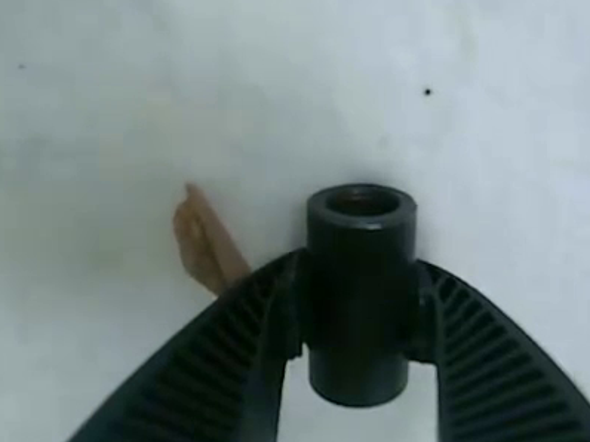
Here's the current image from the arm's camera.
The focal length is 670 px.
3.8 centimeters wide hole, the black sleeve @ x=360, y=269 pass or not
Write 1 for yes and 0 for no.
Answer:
1
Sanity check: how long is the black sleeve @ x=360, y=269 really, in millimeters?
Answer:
39 millimeters.
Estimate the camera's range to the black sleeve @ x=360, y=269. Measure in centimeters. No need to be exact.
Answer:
11 centimeters.
